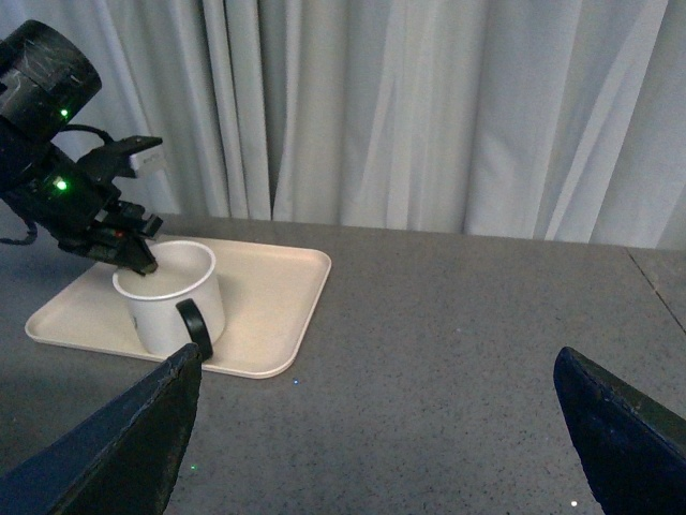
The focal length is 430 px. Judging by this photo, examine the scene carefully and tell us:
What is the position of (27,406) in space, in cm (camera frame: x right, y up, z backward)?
(-28.9, -13.1, -38.7)

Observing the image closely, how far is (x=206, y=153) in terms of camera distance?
63.8 centimetres

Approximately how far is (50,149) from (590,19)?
1.758 feet

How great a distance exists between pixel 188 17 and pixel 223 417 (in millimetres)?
476

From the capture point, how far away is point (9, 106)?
29.3cm

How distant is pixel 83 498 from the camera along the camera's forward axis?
6.1 cm

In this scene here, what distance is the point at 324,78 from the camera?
1.842 feet

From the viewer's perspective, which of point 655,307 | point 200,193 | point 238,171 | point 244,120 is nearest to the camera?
point 655,307

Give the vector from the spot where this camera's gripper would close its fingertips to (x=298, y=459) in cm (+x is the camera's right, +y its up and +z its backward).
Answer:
(-4.4, -13.5, -23.8)

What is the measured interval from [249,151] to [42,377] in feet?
1.25

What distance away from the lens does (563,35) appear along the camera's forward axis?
0.45 m

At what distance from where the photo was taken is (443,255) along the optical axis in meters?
0.60

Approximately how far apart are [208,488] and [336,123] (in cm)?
46.3

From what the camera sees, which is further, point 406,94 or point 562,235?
point 562,235

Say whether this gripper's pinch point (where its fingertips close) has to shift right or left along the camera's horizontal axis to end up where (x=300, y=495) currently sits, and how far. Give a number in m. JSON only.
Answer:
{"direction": "left", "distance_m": 0.040}

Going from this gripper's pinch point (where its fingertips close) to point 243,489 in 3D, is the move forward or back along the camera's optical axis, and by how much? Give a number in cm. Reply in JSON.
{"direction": "forward", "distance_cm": 21.9}

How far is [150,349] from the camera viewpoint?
0.44 meters

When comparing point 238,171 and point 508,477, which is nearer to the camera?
point 508,477

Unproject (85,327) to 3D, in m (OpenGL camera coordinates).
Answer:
(-0.288, -0.073, -0.473)

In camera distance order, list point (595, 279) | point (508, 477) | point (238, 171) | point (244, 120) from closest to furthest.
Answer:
point (508, 477), point (595, 279), point (244, 120), point (238, 171)

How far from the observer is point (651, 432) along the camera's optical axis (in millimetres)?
71

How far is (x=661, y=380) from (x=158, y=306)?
48.1 cm

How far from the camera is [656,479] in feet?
0.23

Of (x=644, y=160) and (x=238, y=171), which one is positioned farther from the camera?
(x=238, y=171)

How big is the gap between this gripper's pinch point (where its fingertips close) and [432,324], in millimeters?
390

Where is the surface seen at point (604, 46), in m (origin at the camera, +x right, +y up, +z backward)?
(0.285, 0.236, -0.462)

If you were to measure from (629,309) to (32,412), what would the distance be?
0.63m
